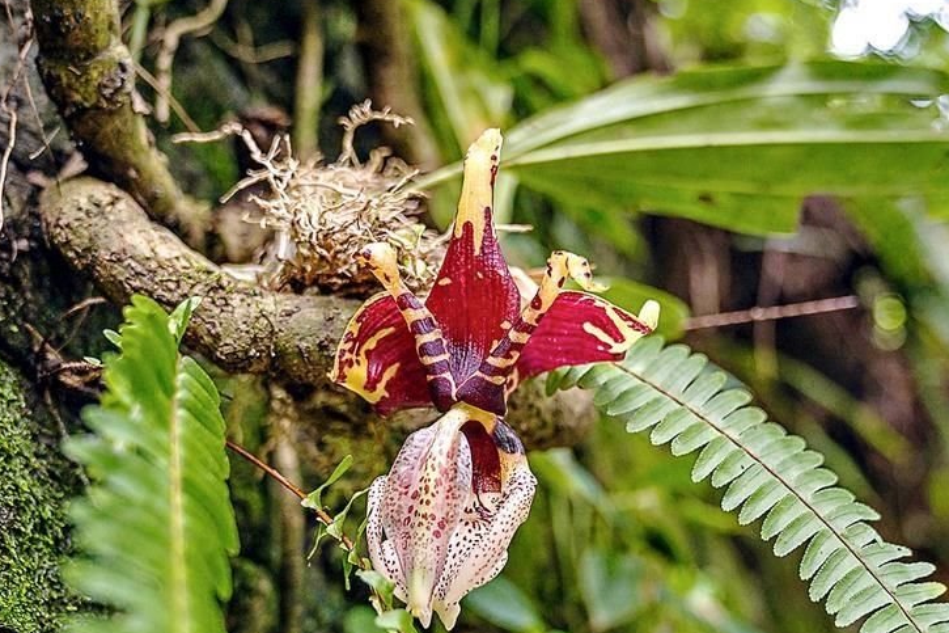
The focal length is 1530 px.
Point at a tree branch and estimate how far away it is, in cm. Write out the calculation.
Position in the image: (244, 307)
Edges: (43, 220), (577, 441)
Size in pixels = √((577 − 43)² + (441 − 220)²) = 578 px
Physical size ≈ 19.2 cm
Depth = focal length × physical size ÷ size in pixels = 1530 × 19.2 ÷ 578 = 50.8 cm
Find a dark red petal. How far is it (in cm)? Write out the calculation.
Position in the image: (475, 269)
Edges: (467, 376), (488, 130)
Size in pixels = √((488 − 467)² + (376 − 130)²) = 247 px
Physical size ≈ 7.9 cm
Depth = focal length × physical size ÷ size in pixels = 1530 × 7.9 ÷ 247 = 48.9 cm
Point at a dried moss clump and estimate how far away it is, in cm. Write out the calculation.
Position in the image: (339, 215)
Edges: (240, 184), (441, 247)
Size in pixels = √((441 − 240)² + (247 − 184)²) = 211 px
Physical size ≈ 7.2 cm
Depth = focal length × physical size ÷ size in pixels = 1530 × 7.2 ÷ 211 = 52.2 cm
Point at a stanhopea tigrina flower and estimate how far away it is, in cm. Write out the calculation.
Position in the image: (471, 389)
Edges: (420, 617), (499, 134)
Size in pixels = √((499 − 420)² + (617 − 134)²) = 489 px
Physical size ≈ 15.5 cm
Depth = focal length × physical size ÷ size in pixels = 1530 × 15.5 ÷ 489 = 48.5 cm
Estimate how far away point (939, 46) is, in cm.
89.9
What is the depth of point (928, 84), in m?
0.66
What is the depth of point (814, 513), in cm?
47.1
